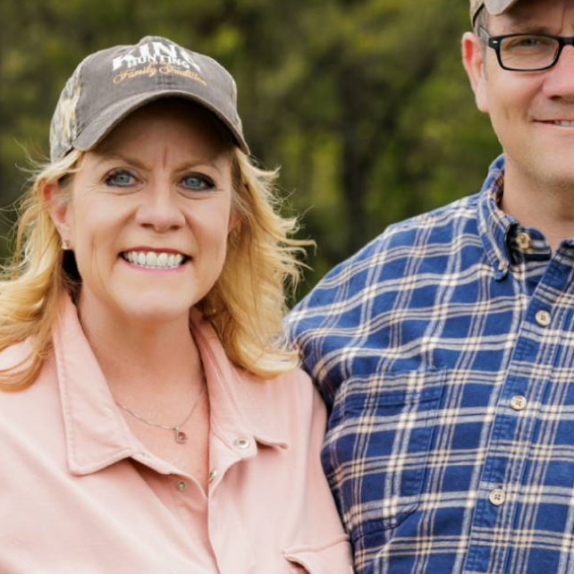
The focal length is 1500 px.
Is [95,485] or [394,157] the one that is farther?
[394,157]

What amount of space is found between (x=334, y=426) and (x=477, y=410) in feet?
1.25

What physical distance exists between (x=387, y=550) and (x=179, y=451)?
0.48m

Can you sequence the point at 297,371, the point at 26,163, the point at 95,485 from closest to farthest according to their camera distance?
the point at 95,485 < the point at 297,371 < the point at 26,163

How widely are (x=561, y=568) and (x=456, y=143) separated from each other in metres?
16.6

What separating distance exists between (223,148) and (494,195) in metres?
0.68

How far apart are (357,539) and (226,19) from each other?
19239mm

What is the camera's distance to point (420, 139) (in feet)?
72.8

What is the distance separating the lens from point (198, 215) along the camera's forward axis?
10.0 feet

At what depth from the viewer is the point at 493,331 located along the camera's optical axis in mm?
3196

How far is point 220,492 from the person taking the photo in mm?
3009

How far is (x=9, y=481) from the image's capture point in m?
2.79

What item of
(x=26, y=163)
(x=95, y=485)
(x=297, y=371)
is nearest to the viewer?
(x=95, y=485)

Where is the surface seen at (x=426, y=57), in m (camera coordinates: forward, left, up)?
(21.19, -1.97, 3.23)

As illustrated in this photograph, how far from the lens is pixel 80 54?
20624mm

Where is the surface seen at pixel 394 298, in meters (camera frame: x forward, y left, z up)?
(3.42, -0.25, -0.03)

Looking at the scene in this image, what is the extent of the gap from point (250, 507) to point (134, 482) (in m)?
0.26

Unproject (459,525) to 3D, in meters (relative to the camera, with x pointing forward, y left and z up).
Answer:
(3.02, -0.35, -0.48)

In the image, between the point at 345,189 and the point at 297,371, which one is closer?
the point at 297,371

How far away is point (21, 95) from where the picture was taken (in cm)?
2145

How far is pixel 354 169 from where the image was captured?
22.5 metres

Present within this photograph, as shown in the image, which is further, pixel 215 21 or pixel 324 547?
pixel 215 21

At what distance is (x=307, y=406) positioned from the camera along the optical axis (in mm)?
3370
